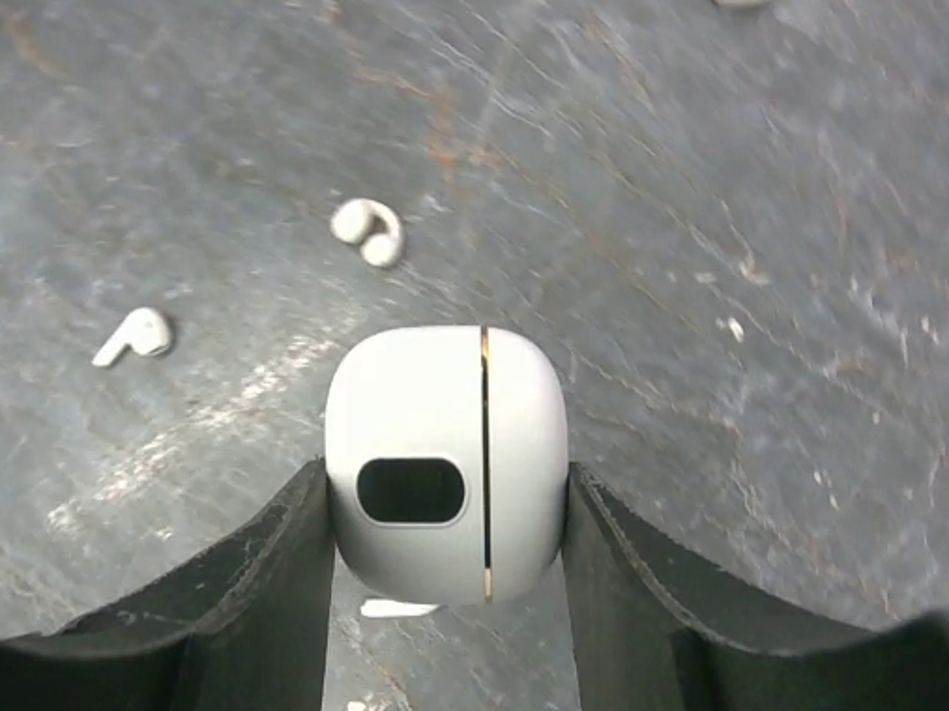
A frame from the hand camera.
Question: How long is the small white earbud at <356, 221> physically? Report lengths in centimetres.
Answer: 2.9 centimetres

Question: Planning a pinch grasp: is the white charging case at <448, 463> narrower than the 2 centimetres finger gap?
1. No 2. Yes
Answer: 1

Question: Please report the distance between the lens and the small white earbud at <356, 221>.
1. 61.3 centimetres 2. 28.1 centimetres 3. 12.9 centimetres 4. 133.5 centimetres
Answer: 2

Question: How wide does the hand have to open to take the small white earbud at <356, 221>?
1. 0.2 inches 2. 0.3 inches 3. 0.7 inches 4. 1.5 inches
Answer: 3

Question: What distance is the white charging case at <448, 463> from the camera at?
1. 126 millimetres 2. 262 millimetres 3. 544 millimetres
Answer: 1

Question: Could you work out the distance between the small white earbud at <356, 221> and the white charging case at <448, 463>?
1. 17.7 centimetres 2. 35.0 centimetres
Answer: 1

